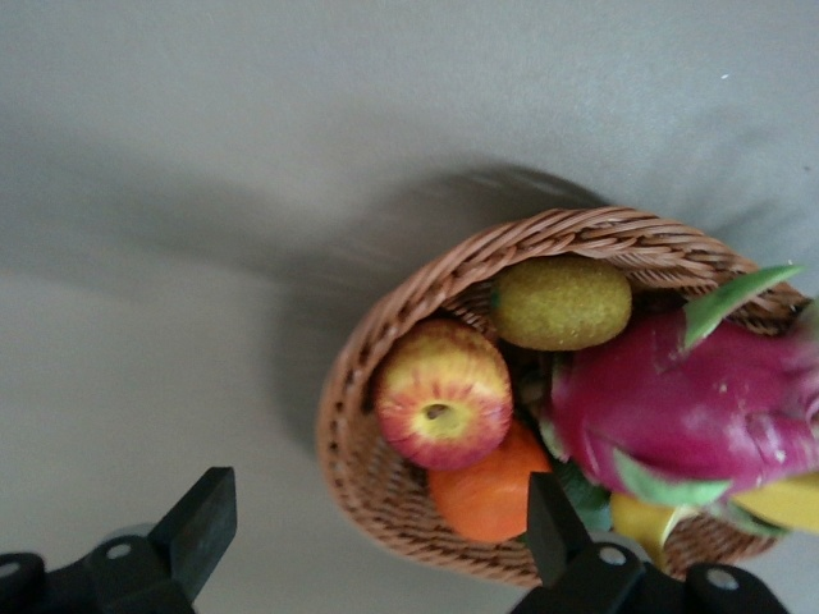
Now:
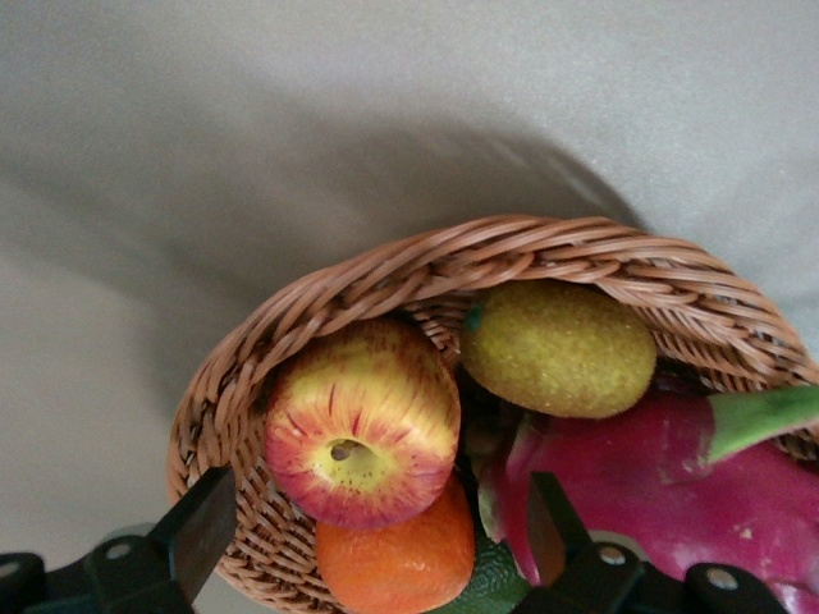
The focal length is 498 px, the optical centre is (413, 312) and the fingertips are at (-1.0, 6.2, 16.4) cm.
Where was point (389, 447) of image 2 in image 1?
[463, 400]
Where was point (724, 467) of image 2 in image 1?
[698, 348]
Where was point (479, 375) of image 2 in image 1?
[509, 336]
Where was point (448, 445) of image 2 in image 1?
[503, 389]
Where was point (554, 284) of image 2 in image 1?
[540, 260]
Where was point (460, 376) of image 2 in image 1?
[500, 344]
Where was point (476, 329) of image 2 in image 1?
[498, 306]
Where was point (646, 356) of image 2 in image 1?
[620, 289]
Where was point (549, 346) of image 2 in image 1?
[548, 301]
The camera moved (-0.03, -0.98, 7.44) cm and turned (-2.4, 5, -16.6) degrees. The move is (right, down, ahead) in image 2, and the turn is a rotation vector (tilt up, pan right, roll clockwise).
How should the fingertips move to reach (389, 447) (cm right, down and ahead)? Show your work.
Same point in image 1: (463, 400)
Lens distortion: small
Without the rotation = (463, 400) rotated by (2.4, -5, 16.6) degrees = (396, 383)
Disparity in y = 383 − 447 = -64 px
Pixels from centre = 383 − 312 = 71 px
Depth = (focal length × move down − pixels from centre × move ahead) / disparity = (498 × (-0.98) − 71 × 7.44) / (-64) = (-488.04 − 528.24) / (-64) = -1016.28 / (-64) = 15.9 cm
Right of the camera = (x − centre x) × depth / focal length = (389 − 413) × 15.9 / 498 = -0.8 cm
Down from the camera = (y − centre y) × depth / focal length = (447 − 312) × 15.9 / 498 = 4.3 cm
From the fingertips = (right, down, depth) − fingertips = (-0.8, 4.3, 15.9) − (-1.0, 6.2, 16.4) = (0.2, -1.9, -0.5) cm
Is that point where the fingertips would close? no
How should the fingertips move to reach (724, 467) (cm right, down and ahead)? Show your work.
Same point in image 1: (698, 348)
Lens distortion: small
Without the rotation = (698, 348) rotated by (2.4, -5, 16.6) degrees = (624, 396)
Disparity in x = 624 − 724 = -100 px
Pixels from centre = 624 − 413 = 211 px
Depth = (focal length × move right − pixels from centre × move ahead) / disparity = (498 × (-0.03) − 211 × 7.44) / (-100) = (-14.94 − 1569.84) / (-100) = -1584.78 / (-100) = 15.8 cm
Right of the camera ≈ 10.0 cm
Down from the camera ≈ 5.0 cm
From the fingertips = (right, down, depth) − fingertips = (10.0, 5.0, 15.8) − (-1.0, 6.2, 16.4) = (11.0, -1.2, -0.6) cm
Is that point where the fingertips would close? no
